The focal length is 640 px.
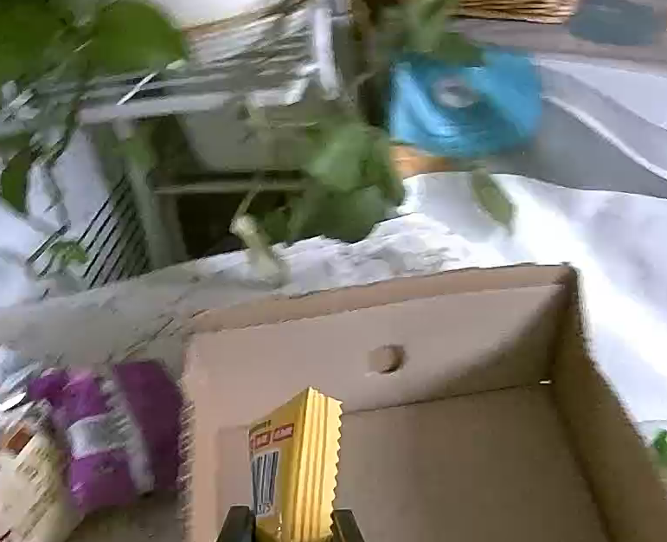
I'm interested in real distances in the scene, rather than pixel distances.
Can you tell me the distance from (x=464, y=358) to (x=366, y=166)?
0.15m

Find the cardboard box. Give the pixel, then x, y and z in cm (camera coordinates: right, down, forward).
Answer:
[592,389], at (12.7, 5.4, 29.3)

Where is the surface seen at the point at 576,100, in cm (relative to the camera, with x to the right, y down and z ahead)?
(16.8, -12.2, 41.5)

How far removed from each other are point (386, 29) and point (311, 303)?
0.24 m

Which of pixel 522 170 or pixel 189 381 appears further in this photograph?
pixel 522 170

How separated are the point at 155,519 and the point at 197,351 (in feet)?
0.32

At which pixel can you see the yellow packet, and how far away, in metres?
(297,475), 0.121 metres

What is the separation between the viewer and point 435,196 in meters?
0.50

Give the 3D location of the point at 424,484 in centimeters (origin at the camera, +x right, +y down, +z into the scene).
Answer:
(4.6, 10.4, 30.3)

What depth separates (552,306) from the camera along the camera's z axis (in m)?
0.31

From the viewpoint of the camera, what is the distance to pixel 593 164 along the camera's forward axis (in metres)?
0.44

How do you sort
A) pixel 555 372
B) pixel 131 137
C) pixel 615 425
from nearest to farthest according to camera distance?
pixel 615 425 → pixel 555 372 → pixel 131 137

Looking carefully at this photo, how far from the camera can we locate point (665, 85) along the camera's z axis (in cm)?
39.1

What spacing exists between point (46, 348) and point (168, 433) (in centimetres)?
17.0

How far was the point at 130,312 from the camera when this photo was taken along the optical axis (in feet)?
1.51

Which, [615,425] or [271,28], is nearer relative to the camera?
[615,425]

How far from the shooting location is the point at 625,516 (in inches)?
10.09

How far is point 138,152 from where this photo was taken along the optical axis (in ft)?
2.15

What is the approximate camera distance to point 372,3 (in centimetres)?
47.6
